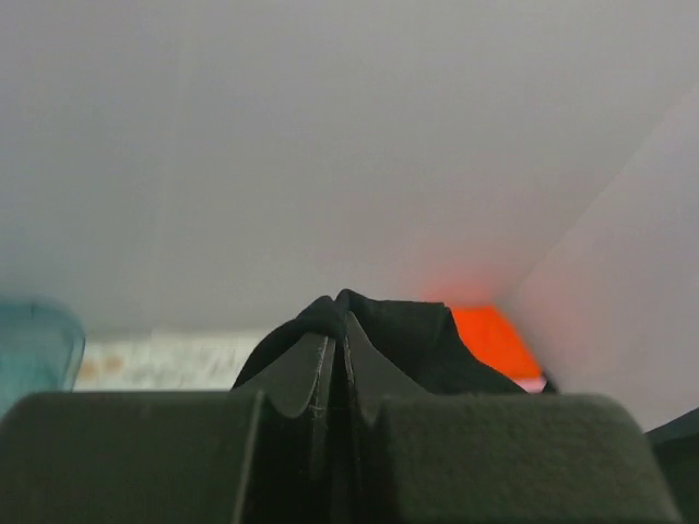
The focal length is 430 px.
- Where along the depth axis is the cloth at (153, 360), counting from the camera in centimeters?
- 71.6 cm
- Does the camera see the point at (695, 323) from a shorter distance than the point at (497, 40)? Answer yes or no.
- no
- Is the distance from the camera to the point at (568, 121) greater than the distance to the point at (323, 73)? Answer yes or no.
- yes
- Give the depth of the point at (650, 175) relative to the camera. In centimeters, please.
- 80.3 cm
- What depth would a depth sensor at the camera report for the point at (465, 190) in centimeters?
- 76.3 cm
- Work out how far the point at (691, 377) is from the camera's viewpoint. In centimeters, please.
- 73.3 cm
- What's the as-the-crow-flies distance from the cloth at (153, 360) to the point at (695, 323) in centimeters?
- 93.1 cm
